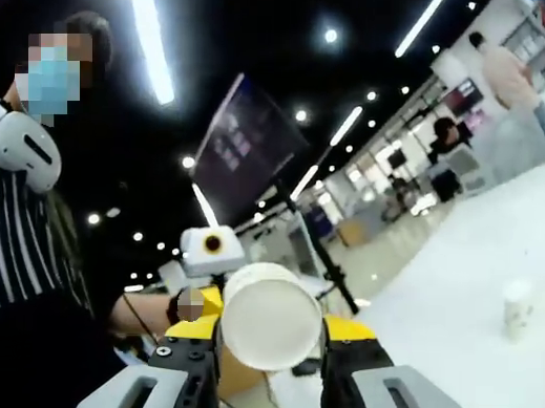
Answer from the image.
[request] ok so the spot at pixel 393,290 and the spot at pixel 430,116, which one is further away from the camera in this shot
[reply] the spot at pixel 430,116
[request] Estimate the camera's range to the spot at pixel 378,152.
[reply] about 4.89 meters
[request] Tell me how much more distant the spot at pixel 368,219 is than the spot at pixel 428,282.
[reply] about 4.25 meters
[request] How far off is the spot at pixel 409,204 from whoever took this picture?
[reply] about 4.35 meters
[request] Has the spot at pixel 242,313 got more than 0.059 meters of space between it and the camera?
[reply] yep
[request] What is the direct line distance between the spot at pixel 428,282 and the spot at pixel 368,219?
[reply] about 4.58 meters
